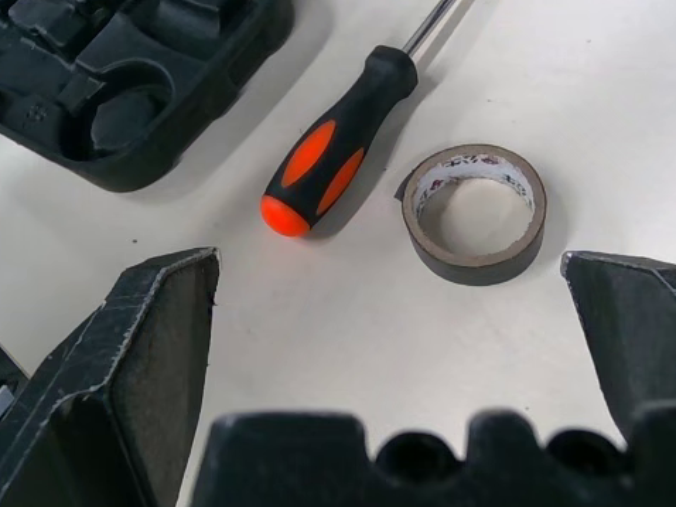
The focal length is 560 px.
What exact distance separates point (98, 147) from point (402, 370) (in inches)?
6.68

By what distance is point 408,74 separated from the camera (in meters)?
0.231

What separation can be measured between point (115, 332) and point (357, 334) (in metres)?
0.144

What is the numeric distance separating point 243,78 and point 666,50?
17.8cm

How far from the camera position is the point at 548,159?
0.206 meters

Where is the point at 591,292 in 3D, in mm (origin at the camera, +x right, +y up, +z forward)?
(43, -7, 94)

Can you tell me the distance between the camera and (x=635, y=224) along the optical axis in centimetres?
18.7

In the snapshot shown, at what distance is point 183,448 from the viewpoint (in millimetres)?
77

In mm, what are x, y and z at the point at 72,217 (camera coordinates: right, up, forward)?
(-123, 17, 265)

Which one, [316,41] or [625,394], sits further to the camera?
[316,41]

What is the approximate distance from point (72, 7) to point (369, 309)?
231 millimetres

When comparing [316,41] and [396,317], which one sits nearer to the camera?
[396,317]

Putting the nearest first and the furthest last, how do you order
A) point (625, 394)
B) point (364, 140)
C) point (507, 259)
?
point (625, 394) → point (507, 259) → point (364, 140)

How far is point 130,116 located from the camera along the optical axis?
25.8 centimetres

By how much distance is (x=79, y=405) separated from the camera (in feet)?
0.191

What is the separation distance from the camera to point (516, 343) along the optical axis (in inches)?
7.19

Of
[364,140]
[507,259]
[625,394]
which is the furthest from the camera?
[364,140]

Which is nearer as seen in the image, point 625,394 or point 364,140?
point 625,394

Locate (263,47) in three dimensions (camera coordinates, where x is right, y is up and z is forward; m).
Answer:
(-0.034, 0.096, 0.261)

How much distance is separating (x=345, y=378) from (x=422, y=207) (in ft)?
0.228

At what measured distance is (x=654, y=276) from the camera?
75mm

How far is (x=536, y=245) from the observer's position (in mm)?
188

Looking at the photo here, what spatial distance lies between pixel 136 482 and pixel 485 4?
239 mm
